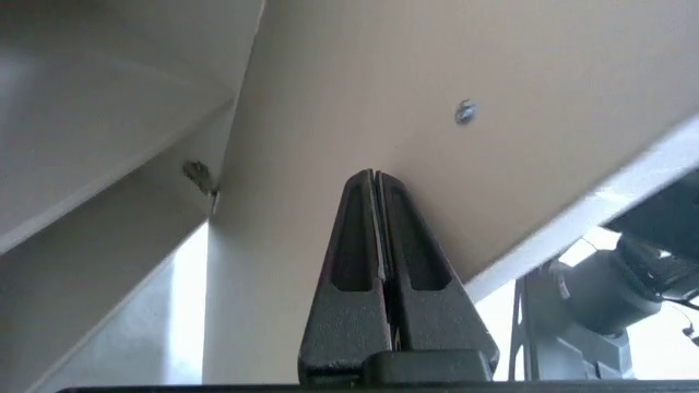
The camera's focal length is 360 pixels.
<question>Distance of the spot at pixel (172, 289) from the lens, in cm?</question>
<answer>67.6 cm</answer>
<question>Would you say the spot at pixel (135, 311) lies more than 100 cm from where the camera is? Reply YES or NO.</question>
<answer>NO</answer>
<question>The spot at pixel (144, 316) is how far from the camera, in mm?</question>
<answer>643 mm</answer>
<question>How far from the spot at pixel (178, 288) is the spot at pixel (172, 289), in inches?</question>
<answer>0.6 in</answer>
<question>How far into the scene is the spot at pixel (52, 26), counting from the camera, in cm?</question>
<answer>40.7 cm</answer>
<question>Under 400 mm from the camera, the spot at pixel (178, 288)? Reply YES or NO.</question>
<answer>NO</answer>
